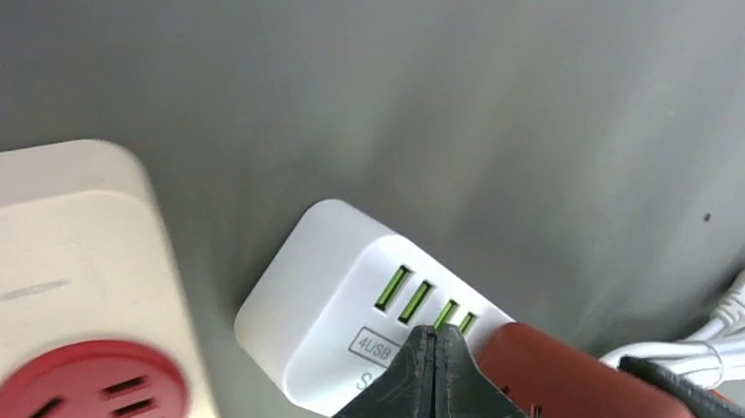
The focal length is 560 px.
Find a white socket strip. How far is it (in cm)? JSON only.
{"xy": [328, 314], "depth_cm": 12.9}
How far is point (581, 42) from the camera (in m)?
0.172
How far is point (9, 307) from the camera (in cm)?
9.4
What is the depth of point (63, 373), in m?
0.103
